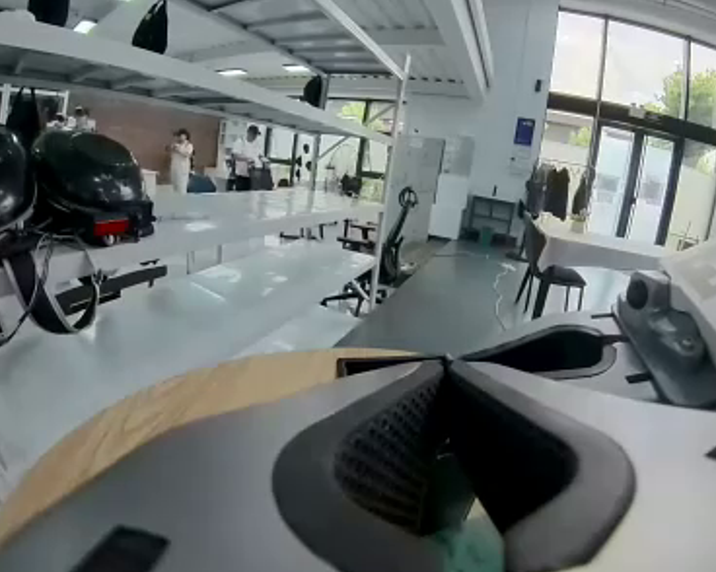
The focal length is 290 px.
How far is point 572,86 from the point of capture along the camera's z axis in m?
3.139

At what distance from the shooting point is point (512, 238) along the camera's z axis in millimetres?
4228

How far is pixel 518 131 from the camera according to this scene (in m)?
3.707

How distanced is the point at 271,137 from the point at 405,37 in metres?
4.220

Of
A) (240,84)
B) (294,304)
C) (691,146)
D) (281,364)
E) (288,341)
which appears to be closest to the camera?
(281,364)

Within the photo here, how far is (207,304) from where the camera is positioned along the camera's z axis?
4.410ft

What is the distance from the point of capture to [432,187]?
4.392 metres

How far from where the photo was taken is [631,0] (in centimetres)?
189.4

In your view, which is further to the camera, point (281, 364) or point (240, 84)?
point (240, 84)

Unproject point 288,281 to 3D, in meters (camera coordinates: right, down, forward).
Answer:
(-0.380, -0.021, 1.680)

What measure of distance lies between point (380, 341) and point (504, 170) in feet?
12.230

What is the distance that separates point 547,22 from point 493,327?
4999 millimetres

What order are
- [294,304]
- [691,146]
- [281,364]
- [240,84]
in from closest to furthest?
[281,364], [240,84], [294,304], [691,146]

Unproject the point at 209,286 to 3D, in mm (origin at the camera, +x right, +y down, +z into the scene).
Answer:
(-748, 25, 1504)

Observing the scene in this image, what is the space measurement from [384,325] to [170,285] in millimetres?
1280

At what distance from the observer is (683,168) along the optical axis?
8.792 feet

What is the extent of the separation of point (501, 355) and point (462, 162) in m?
4.840

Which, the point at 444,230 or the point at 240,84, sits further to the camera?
the point at 444,230

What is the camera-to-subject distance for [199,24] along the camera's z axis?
3.024 metres

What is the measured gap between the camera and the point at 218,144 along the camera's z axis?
247.36 inches

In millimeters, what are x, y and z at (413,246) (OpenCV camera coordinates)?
(765, -549, 4073)

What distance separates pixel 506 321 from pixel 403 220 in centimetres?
114.8

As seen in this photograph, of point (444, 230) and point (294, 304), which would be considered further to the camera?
point (444, 230)
